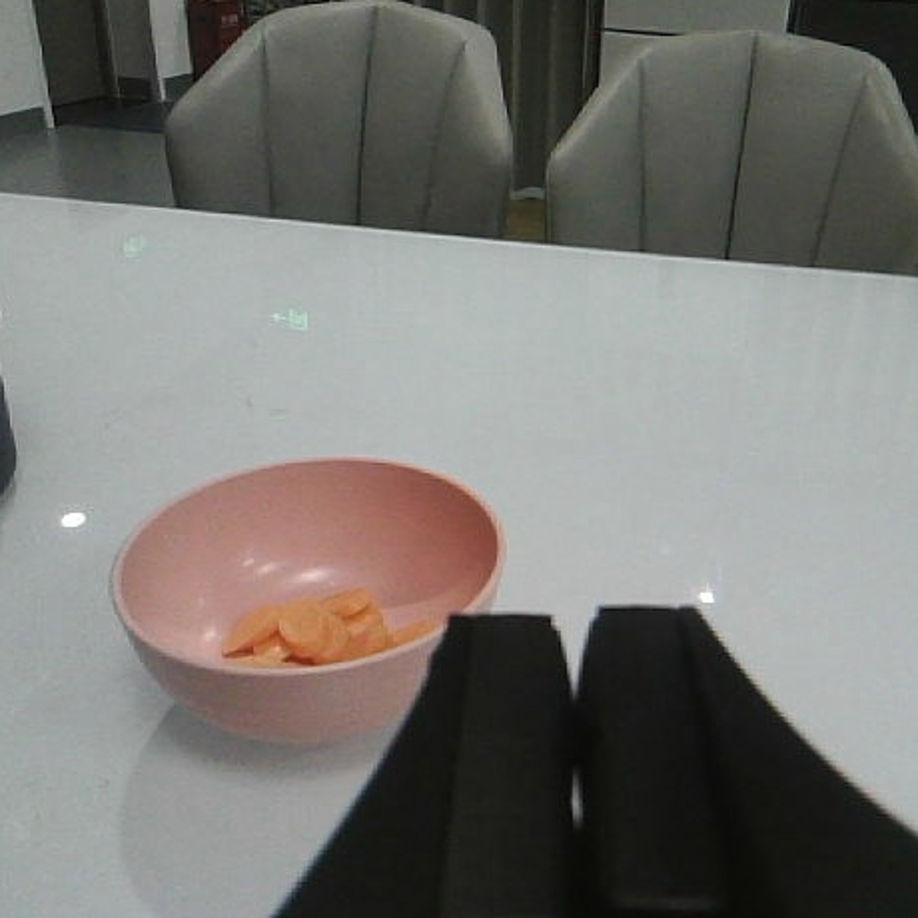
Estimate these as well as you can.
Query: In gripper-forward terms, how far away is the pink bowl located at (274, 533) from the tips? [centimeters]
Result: 26.6
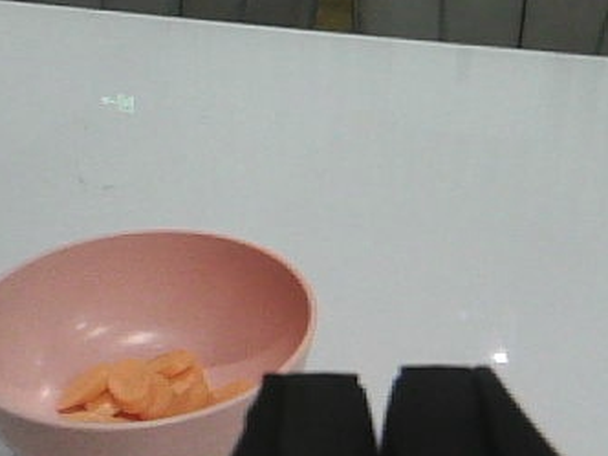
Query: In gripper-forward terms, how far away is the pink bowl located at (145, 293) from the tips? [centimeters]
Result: 27.4
